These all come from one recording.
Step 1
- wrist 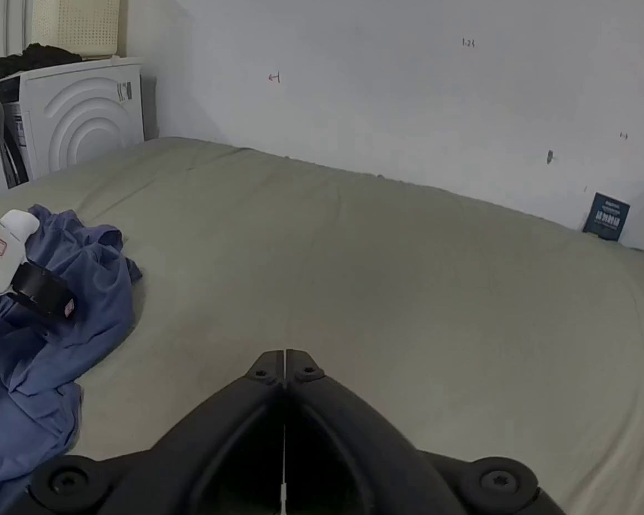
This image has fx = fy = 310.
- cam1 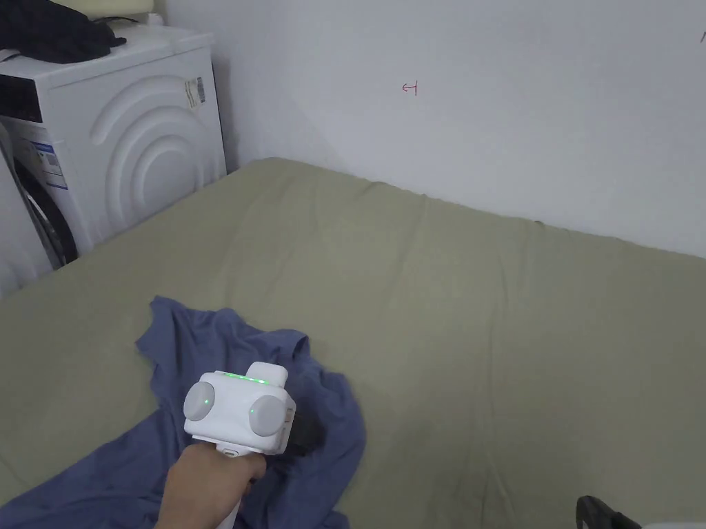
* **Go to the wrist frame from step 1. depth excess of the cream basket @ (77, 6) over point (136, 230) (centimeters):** 20.3
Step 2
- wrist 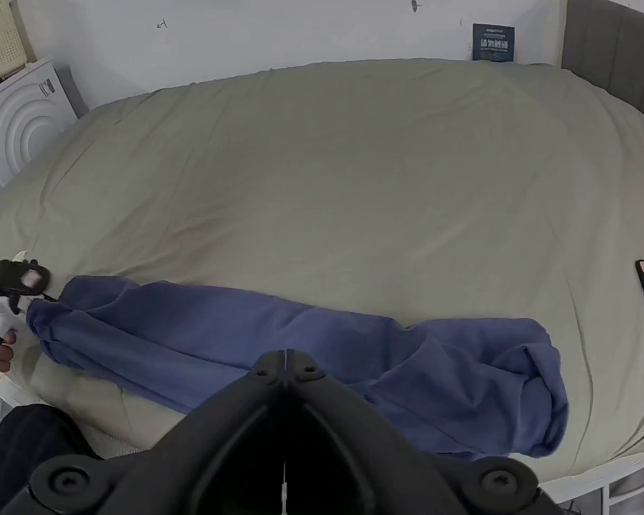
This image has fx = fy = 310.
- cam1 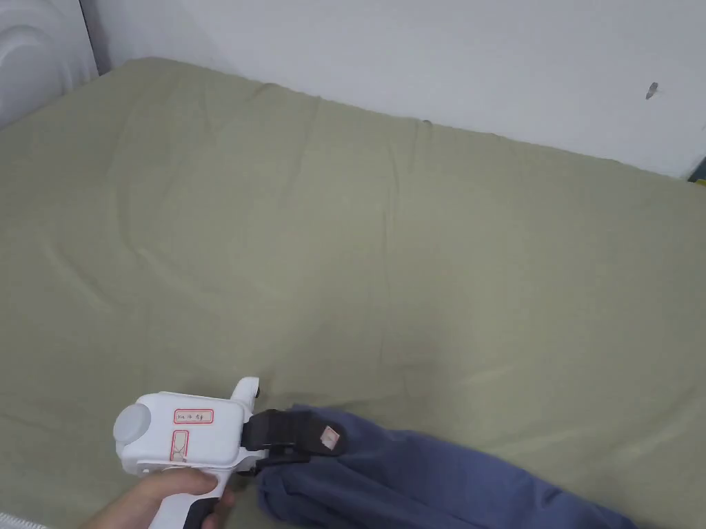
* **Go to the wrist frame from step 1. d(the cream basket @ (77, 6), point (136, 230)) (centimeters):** 117.9
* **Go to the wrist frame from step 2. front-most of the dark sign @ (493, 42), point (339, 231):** point (339, 231)
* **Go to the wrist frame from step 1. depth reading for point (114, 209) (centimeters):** 56.6
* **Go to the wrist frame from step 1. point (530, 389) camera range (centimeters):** 32.8
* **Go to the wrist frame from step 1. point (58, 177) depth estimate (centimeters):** 67.3
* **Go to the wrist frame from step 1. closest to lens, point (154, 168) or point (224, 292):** point (224, 292)
